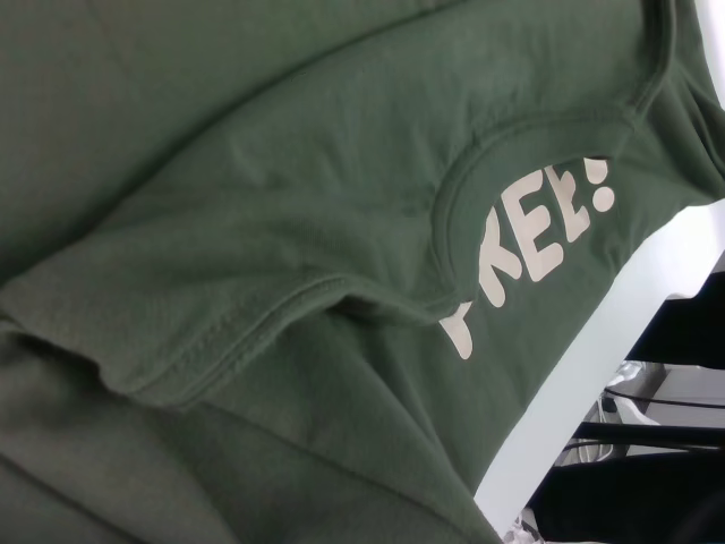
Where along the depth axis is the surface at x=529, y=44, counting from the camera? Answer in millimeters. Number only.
350

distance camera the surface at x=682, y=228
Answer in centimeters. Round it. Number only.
49

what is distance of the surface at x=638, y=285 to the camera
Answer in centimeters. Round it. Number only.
44

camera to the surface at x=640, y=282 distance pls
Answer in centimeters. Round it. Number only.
44

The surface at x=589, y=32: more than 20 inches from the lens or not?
No

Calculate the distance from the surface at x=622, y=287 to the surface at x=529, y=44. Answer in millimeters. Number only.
155

